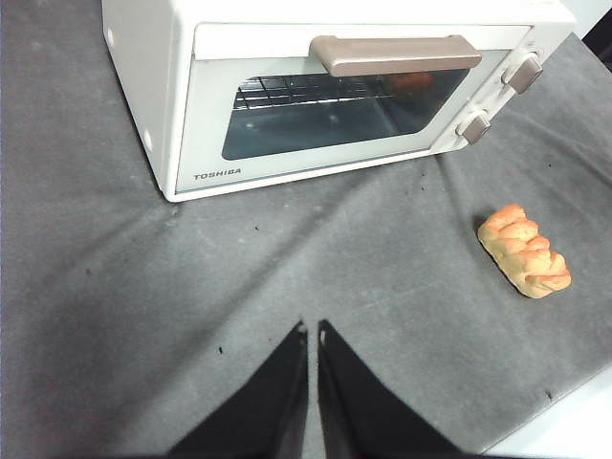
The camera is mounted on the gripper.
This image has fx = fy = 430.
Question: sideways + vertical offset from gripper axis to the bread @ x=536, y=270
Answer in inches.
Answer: In gripper coordinates, pointing the fingers straight at the bread @ x=536, y=270 calls for a shift of 9.1 in right and 4.9 in down.

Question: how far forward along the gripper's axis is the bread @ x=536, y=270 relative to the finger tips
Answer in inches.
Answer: In the pointing direction, the distance still to close between the jaws and the bread @ x=536, y=270 is 11.5 in.

